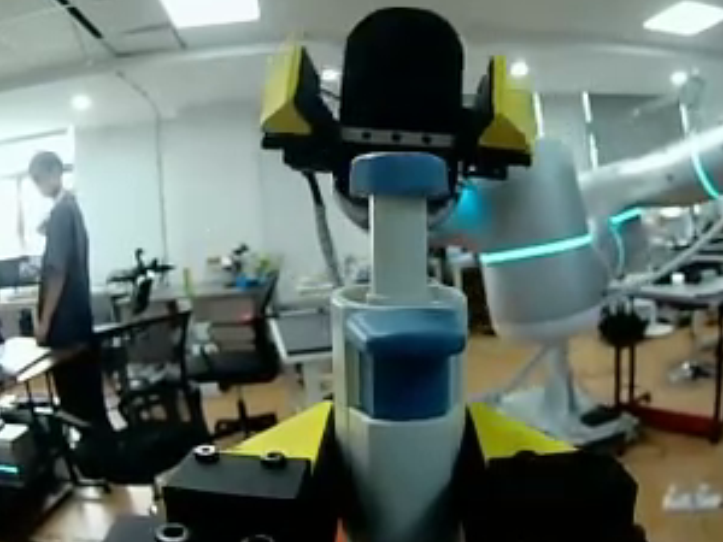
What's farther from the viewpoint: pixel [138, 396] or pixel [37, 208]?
pixel [37, 208]
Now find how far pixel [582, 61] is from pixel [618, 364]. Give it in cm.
330
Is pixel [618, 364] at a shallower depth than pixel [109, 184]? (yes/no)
yes
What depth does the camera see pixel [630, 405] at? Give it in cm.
241
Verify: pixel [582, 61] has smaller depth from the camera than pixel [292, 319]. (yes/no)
no
